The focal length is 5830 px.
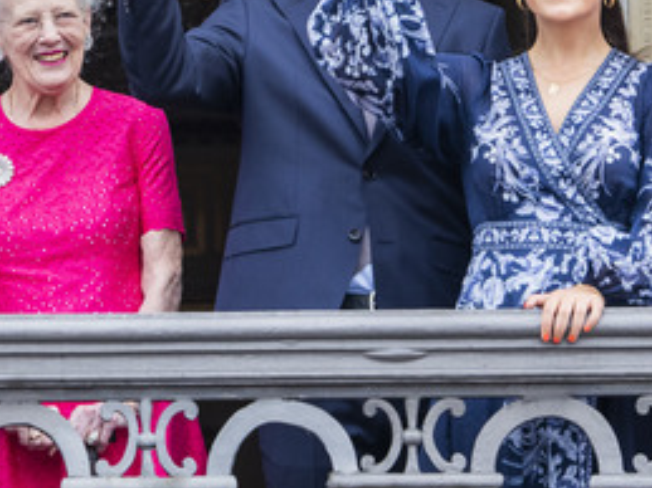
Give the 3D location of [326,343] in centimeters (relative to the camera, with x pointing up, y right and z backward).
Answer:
(-17, 0, -990)

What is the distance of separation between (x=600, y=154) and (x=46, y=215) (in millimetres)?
1267

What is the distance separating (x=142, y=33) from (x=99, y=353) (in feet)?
3.16

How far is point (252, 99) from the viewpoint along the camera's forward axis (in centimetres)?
1117

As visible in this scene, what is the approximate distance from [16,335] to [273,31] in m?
1.52

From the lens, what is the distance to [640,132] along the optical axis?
10.4 meters

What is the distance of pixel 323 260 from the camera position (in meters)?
10.9

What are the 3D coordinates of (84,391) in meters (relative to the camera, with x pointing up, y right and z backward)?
(-0.25, -0.41, -9.97)

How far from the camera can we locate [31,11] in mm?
11078

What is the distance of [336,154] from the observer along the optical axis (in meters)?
11.1

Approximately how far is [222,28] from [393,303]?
29.2 inches

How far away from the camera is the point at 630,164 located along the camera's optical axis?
10.3 m

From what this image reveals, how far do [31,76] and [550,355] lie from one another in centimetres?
162

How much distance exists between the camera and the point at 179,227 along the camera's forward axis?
11.3 metres

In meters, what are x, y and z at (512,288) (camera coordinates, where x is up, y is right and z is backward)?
(-0.08, 0.33, -10.26)

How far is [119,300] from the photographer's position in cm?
1107

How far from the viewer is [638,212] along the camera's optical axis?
408 inches

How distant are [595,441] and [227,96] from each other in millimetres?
1647
